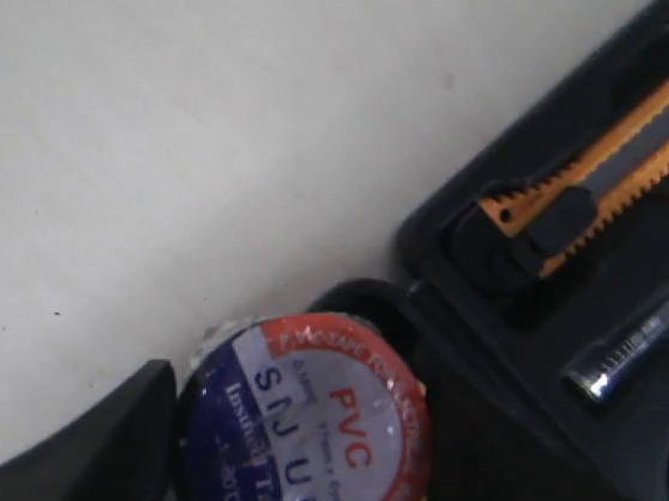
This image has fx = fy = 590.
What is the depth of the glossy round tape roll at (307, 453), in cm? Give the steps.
Physical size ≈ 4.4 cm
Edge pixels: (181, 443), (428, 443)
Apparent size = 428 - 181 = 247 px
Distance from the camera = focal length × physical size / apparent size = 590 × 4.4 / 247 = 10.5 cm
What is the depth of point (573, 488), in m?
0.074
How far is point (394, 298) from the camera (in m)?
0.178
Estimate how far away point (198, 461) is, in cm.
10.2
